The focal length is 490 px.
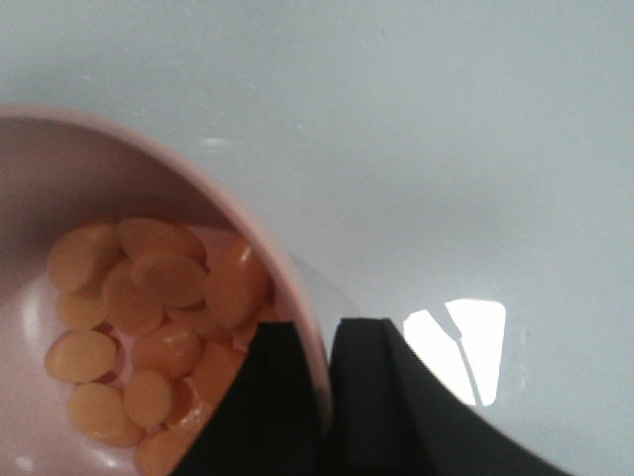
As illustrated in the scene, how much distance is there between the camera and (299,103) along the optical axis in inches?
6.85

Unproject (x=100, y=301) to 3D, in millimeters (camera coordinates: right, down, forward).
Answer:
(-65, 23, 150)

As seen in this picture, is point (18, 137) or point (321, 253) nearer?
point (18, 137)

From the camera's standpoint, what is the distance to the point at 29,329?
151 millimetres

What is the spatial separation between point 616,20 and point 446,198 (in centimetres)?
8.2

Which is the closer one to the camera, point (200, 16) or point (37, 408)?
point (37, 408)

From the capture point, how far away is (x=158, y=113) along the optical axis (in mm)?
177

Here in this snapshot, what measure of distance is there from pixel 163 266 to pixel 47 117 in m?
0.050

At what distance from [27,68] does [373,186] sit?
133 millimetres

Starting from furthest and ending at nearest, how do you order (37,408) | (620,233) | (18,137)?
1. (620,233)
2. (37,408)
3. (18,137)

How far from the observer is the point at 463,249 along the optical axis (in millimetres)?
176

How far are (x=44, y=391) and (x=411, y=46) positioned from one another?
0.538 ft

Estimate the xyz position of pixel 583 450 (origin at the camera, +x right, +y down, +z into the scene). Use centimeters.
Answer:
(9.9, 8.3, 18.1)

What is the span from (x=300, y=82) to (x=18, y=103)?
10.4 cm

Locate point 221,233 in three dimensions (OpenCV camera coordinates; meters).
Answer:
(-0.028, 0.002, 0.145)

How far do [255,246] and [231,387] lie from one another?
0.060m

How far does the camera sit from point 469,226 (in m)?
0.175

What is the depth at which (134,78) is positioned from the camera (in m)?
0.177

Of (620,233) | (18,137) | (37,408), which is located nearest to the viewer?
(18,137)

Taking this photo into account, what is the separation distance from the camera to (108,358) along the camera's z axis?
15.1cm

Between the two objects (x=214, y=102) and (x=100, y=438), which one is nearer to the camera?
(x=100, y=438)

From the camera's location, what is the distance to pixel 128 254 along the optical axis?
145mm

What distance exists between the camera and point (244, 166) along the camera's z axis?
17.7cm
